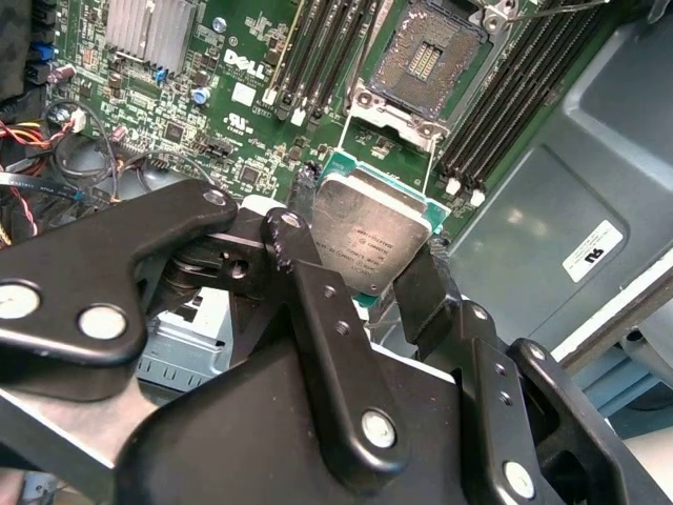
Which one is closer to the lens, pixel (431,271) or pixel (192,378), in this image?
pixel (431,271)
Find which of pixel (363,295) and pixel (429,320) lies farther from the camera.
pixel (363,295)
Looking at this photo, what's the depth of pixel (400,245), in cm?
13.6
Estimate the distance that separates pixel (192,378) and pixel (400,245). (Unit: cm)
23.6
